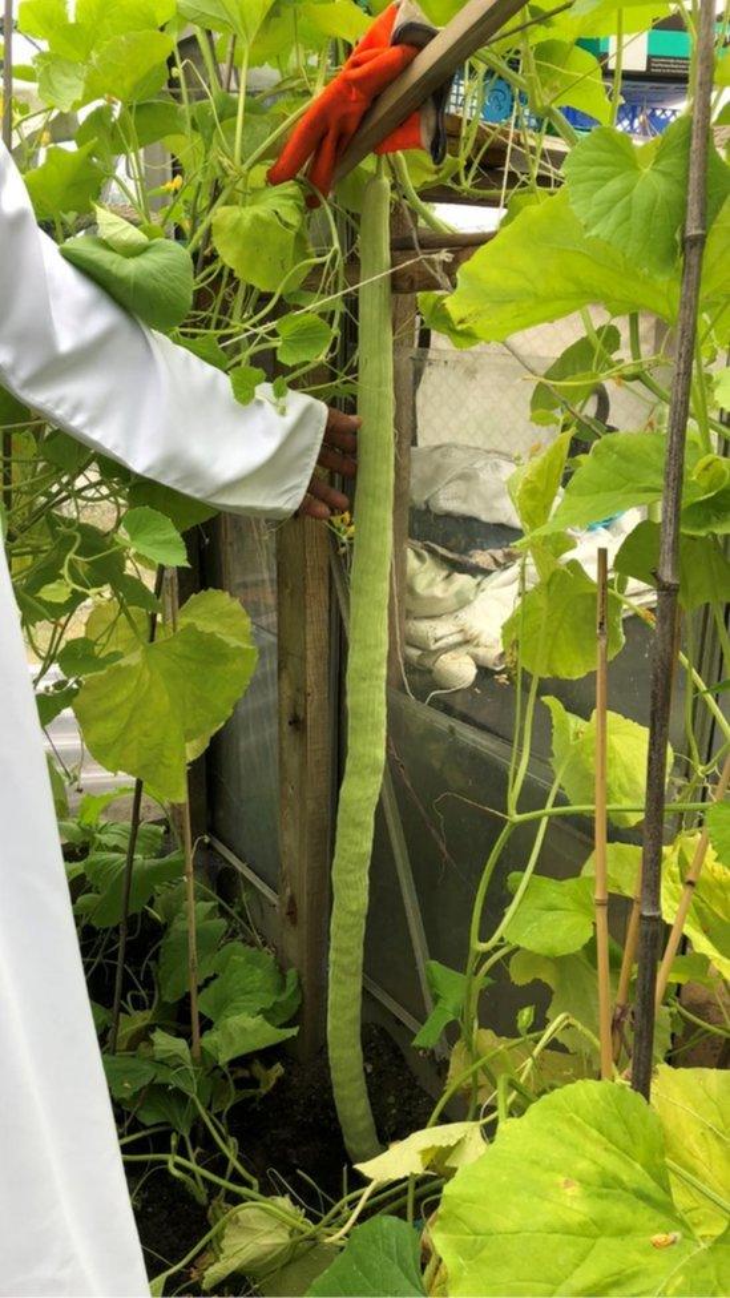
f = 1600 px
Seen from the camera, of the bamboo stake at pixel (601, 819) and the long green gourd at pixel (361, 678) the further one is the long green gourd.
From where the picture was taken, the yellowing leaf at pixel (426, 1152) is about 5.5 ft away.
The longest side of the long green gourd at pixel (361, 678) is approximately 4.2 ft.
